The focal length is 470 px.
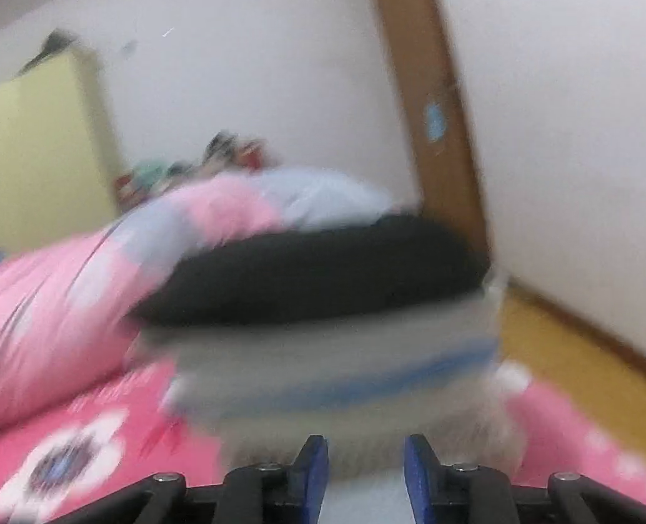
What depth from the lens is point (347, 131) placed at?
265.2 centimetres

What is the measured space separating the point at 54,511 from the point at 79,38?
270.6 cm

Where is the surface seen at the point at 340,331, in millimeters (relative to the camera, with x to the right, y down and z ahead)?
(11, 43, 288)

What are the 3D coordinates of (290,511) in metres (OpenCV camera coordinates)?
(-0.007, 0.048, 0.080)

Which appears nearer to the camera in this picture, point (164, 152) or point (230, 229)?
point (230, 229)

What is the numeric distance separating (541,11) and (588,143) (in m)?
0.431

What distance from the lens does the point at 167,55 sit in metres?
2.399

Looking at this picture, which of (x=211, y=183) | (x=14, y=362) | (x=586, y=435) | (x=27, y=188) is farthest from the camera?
(x=27, y=188)

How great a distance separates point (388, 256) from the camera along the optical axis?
0.972 ft

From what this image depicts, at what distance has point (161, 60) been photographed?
2.399 metres

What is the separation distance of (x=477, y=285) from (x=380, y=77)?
2.584 meters

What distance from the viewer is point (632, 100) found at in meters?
0.921

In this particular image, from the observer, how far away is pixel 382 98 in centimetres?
263.9

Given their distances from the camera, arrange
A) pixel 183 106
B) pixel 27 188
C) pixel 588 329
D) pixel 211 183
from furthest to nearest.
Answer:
pixel 183 106 > pixel 27 188 > pixel 588 329 > pixel 211 183

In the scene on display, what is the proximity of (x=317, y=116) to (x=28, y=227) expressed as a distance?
1683 millimetres

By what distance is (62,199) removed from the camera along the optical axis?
6.877ft

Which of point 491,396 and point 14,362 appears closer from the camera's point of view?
point 491,396

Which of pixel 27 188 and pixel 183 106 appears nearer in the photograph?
pixel 27 188

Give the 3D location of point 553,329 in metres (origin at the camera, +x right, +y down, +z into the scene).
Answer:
(0.824, 0.221, 1.513)

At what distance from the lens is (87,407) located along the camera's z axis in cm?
70.2

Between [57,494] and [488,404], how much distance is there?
54.2 centimetres

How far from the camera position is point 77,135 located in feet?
6.743

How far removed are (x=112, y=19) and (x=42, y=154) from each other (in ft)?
3.028
